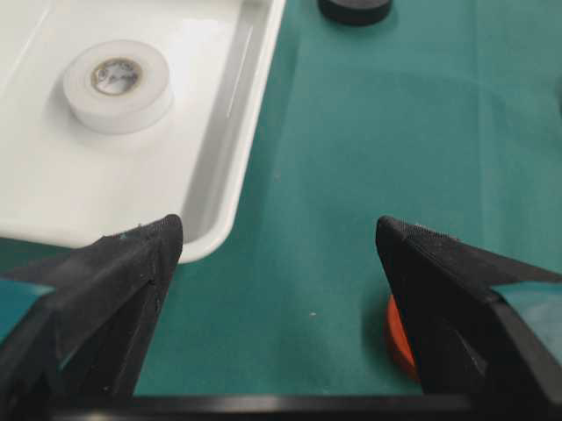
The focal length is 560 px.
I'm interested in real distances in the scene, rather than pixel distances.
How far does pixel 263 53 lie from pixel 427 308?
11.64 inches

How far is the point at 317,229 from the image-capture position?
368 millimetres

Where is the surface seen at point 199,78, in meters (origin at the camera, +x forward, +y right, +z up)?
(0.433, -0.056, 0.099)

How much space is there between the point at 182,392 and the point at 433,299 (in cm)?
22.3

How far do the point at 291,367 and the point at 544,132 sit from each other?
0.263m

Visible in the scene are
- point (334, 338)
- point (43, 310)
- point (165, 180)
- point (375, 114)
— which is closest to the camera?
point (43, 310)

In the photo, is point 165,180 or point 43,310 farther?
point 165,180

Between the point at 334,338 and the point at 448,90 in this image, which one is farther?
the point at 448,90

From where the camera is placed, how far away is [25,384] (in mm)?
87

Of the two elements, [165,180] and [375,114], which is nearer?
[165,180]

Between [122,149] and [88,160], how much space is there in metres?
0.024

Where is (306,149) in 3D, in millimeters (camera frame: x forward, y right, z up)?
(403, 25, 41)

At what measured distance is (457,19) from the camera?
47.9 cm

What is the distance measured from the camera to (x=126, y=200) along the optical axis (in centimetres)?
37.4

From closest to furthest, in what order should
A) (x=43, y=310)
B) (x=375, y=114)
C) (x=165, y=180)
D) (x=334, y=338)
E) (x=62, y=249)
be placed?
1. (x=43, y=310)
2. (x=334, y=338)
3. (x=62, y=249)
4. (x=165, y=180)
5. (x=375, y=114)

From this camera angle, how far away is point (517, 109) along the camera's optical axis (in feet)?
1.405

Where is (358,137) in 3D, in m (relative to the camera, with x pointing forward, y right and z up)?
(0.410, 0.063, 0.051)

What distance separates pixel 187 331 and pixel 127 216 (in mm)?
90

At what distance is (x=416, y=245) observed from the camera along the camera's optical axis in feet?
0.432

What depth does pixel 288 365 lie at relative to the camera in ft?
1.055

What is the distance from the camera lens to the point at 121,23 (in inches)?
18.20

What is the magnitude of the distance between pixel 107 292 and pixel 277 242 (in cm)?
25.6

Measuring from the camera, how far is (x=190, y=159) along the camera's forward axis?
39.3 cm
